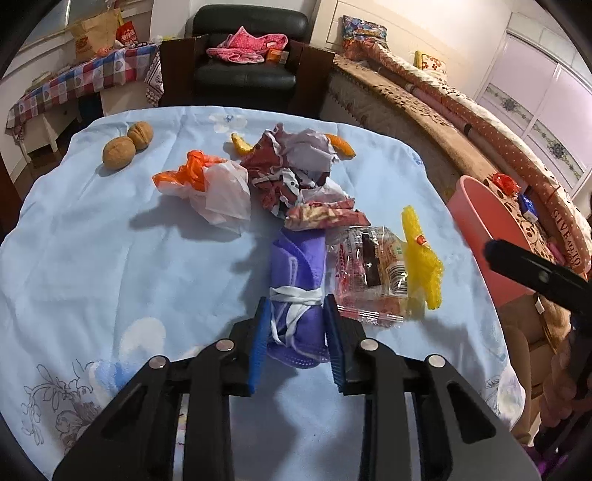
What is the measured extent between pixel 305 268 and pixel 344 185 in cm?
13.7

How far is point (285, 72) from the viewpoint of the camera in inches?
38.63

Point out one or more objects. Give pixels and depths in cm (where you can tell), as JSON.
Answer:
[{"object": "white-and-orange plastic bag", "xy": [214, 189], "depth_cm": 14.1}, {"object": "blue tablecloth", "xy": [111, 259], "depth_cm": 12.7}, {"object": "yellow foam net", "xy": [421, 259]}, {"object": "clear snack wrapper", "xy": [370, 274]}]

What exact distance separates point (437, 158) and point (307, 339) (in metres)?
0.673

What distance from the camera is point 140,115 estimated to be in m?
0.217

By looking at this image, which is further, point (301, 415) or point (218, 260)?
point (218, 260)

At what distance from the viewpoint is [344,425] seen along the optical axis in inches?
4.09

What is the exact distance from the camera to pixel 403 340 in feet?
0.483

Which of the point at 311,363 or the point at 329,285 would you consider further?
the point at 329,285

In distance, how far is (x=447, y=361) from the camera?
6.0 centimetres

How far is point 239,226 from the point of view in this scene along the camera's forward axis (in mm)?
163

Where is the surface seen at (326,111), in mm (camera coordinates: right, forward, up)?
(172, 1136, 759)

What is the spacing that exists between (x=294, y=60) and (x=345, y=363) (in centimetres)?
140.2

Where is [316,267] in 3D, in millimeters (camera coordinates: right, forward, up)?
(12, 134, -14)

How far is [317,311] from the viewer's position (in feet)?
0.379

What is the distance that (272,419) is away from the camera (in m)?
0.100

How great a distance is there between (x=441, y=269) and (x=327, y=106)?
127.1 cm
